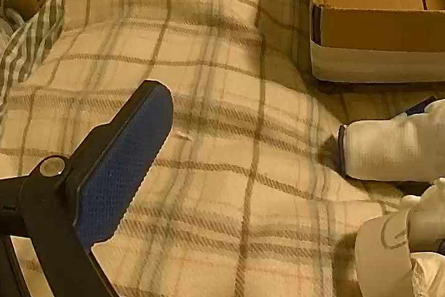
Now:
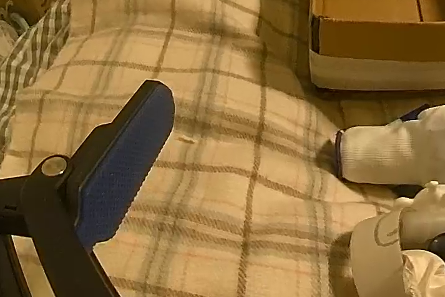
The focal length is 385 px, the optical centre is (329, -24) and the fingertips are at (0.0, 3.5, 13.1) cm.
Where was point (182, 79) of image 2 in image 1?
[178, 72]
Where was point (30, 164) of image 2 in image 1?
[23, 163]
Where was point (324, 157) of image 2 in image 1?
[327, 154]
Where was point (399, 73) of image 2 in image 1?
[403, 64]
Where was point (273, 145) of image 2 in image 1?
[273, 142]
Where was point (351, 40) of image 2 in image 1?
[353, 30]
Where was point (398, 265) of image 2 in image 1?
[407, 269]
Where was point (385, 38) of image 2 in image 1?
[389, 28]
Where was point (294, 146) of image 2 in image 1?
[295, 142]
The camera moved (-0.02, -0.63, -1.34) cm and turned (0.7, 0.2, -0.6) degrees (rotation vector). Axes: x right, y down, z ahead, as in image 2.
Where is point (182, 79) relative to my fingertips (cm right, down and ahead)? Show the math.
In image 1: (178, 72)
Lens distortion: too large to triangulate
Depth ≈ 28.9 cm
Right of the camera ≈ -12.0 cm
Down from the camera ≈ 8.4 cm
From the fingertips = (right, down, depth) − fingertips = (-12.0, 8.4, 28.9) − (0.0, 3.5, 13.1) = (-12.0, 4.9, 15.8) cm
Is that point where the fingertips would close? no
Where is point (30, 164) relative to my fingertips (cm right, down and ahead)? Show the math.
In image 1: (23, 163)
Lens distortion: too large to triangulate
Depth ≈ 19.8 cm
Right of the camera ≈ -22.6 cm
Down from the camera ≈ 14.3 cm
From the fingertips = (right, down, depth) − fingertips = (-22.6, 14.3, 19.8) − (0.0, 3.5, 13.1) = (-22.6, 10.8, 6.7) cm
Is that point where the fingertips would close? no
